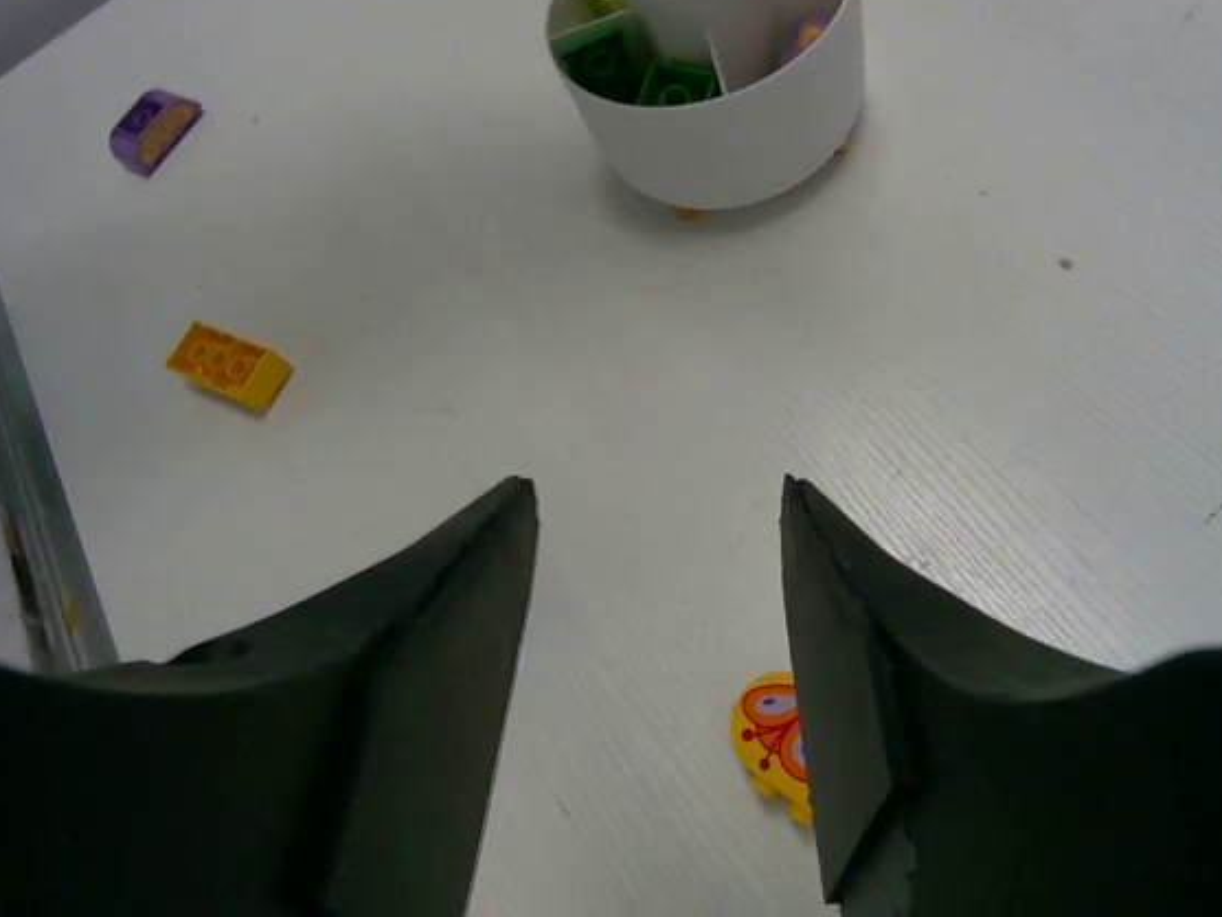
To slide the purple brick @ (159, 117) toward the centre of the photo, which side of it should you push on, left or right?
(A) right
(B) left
B
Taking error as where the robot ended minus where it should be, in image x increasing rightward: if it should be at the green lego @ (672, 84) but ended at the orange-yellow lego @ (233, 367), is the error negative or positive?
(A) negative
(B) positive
A
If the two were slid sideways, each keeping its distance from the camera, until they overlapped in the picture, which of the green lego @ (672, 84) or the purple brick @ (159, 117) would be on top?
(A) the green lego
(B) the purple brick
A
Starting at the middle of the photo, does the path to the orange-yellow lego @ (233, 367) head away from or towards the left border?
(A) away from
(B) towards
B
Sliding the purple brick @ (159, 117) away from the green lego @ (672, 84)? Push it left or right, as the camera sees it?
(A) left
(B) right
A
